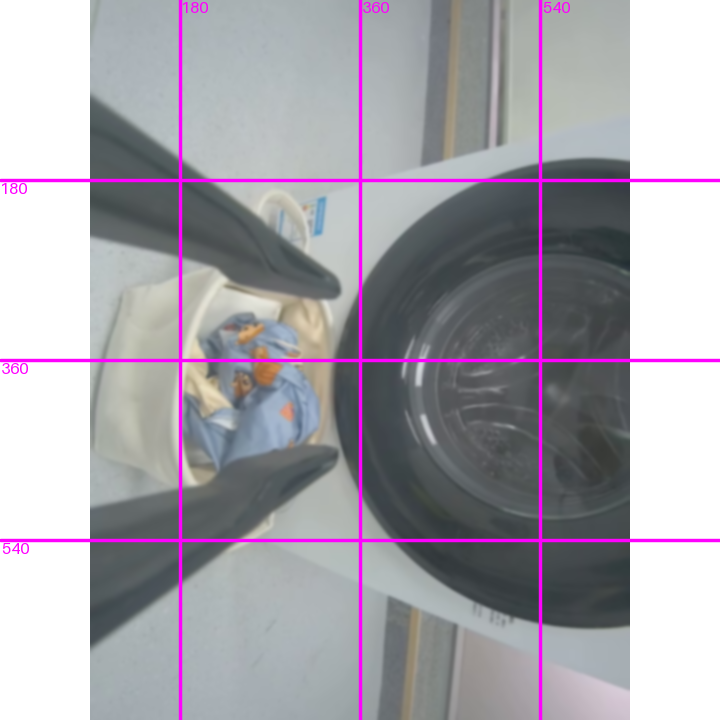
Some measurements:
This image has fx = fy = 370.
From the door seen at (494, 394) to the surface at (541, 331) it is 10 centimeters.
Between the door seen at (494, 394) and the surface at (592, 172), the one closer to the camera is the surface at (592, 172).
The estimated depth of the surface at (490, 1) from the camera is 157 centimeters.
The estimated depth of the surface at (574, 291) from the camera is 43 centimeters.
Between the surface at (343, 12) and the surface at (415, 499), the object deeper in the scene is the surface at (343, 12).
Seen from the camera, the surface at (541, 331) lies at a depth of 45 centimeters.
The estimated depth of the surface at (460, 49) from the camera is 134 centimeters.
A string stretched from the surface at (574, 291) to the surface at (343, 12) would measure 104 centimeters.
